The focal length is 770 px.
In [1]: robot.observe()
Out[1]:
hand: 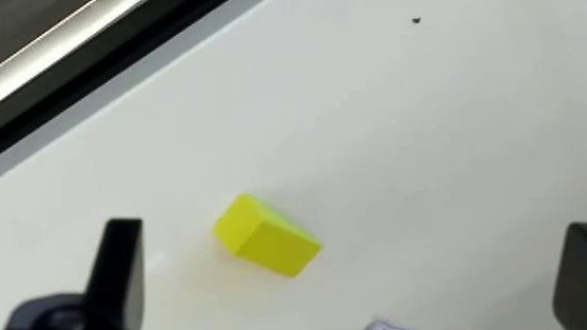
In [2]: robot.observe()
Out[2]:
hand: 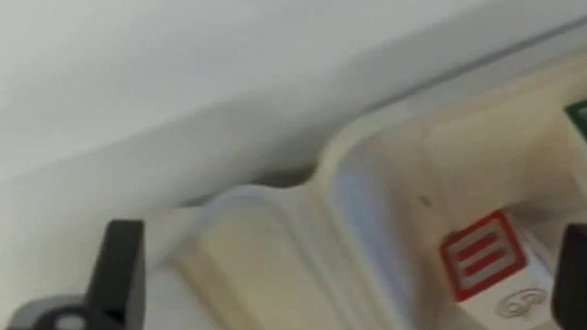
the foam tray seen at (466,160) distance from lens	28 cm.
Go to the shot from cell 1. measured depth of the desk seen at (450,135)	47 cm.
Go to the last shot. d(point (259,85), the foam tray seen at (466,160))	8 cm.
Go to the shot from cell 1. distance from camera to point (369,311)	51 cm.
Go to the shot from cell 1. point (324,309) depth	50 cm.
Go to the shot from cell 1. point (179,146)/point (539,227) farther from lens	Point (539,227).
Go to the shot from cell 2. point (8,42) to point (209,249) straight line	10 cm.
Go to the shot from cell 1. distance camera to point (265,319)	49 cm.
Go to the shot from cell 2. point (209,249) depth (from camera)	27 cm.
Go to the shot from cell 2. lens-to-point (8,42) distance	23 cm.
